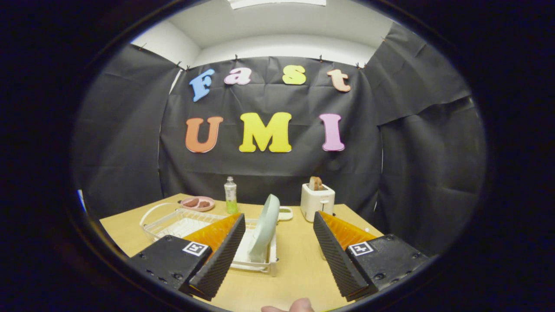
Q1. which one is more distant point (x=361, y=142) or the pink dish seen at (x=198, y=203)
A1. point (x=361, y=142)

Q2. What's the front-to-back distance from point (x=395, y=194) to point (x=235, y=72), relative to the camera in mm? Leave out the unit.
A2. 200

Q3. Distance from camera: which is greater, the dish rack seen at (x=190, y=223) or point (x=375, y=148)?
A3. point (x=375, y=148)

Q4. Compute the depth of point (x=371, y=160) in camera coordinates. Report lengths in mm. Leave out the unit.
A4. 853

